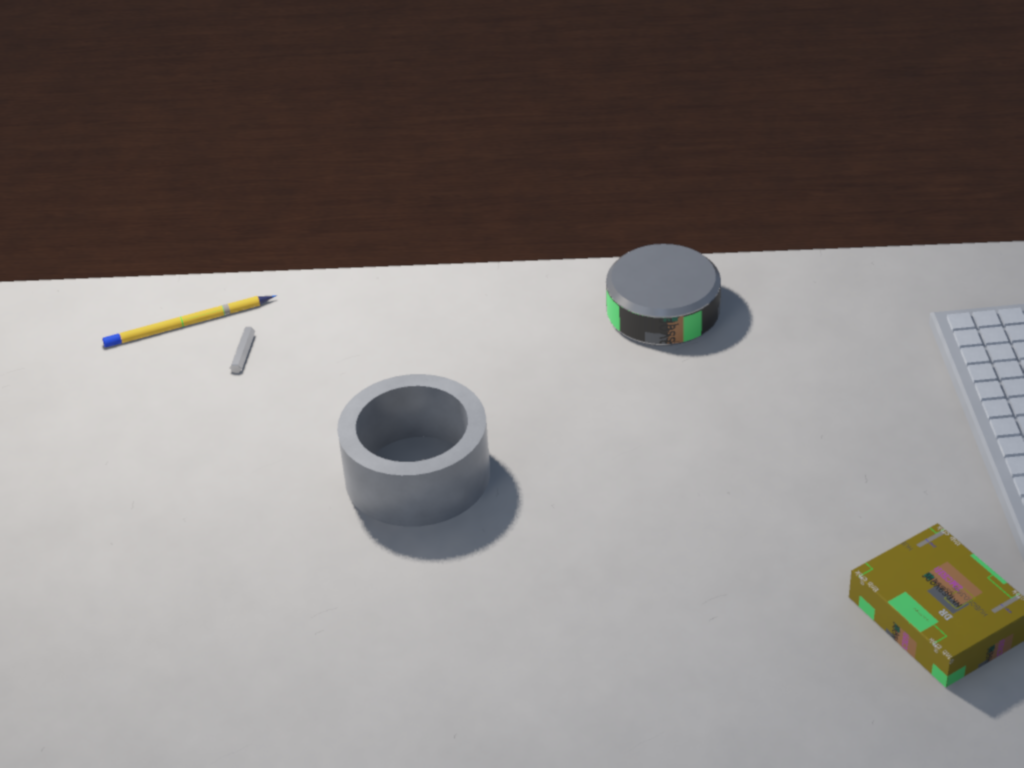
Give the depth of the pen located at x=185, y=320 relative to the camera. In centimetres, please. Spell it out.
One hundred forty-six centimetres
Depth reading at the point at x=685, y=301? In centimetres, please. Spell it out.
One hundred forty centimetres
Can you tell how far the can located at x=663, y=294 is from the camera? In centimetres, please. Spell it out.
One hundred forty-one centimetres
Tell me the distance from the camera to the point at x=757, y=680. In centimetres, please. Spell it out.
One hundred eighteen centimetres
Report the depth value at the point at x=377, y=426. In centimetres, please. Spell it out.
One hundred thirty-four centimetres
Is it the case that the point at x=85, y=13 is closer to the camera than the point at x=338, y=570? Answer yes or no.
No
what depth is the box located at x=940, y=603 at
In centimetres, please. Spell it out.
One hundred eighteen centimetres
